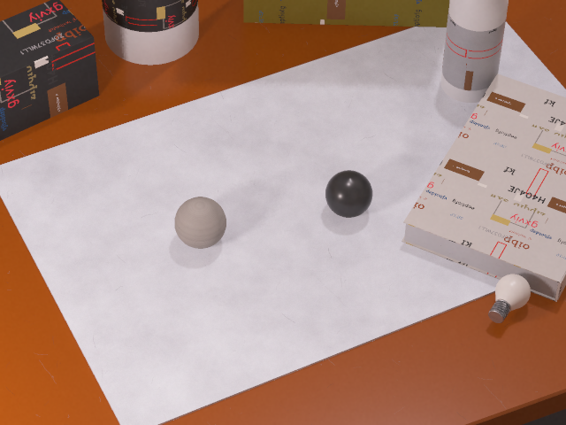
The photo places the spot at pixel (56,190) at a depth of 4.7 feet.
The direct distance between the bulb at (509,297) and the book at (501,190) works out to 0.4 feet.
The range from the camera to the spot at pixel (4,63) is 4.7 feet.
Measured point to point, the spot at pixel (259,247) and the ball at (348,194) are 0.3 feet apart.
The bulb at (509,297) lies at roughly 4.3 feet from the camera.
